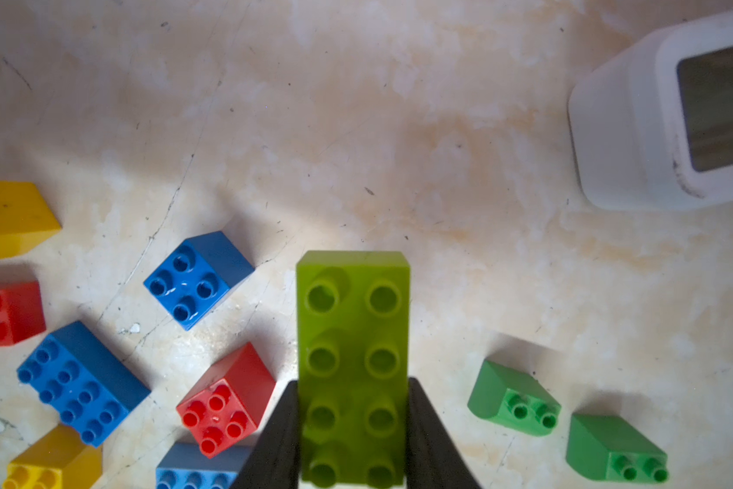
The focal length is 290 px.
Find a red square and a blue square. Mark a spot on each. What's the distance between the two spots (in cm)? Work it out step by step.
Red square: pixel (222, 406), depth ≈ 14.6 cm
Blue square: pixel (190, 283), depth ≈ 14.3 cm
Offset in the image plane ≈ 6.0 cm
Depth offset = 14.6 − 14.3 = 0.3 cm
Distance = √(offset in the image plane² + depth offset²) = √(6.0² + 0.3²) = 6.0 cm
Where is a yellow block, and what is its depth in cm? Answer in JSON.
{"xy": [57, 468], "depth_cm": 16.7}
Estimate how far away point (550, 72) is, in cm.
16.7
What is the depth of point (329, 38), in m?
0.17
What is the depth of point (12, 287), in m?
0.17
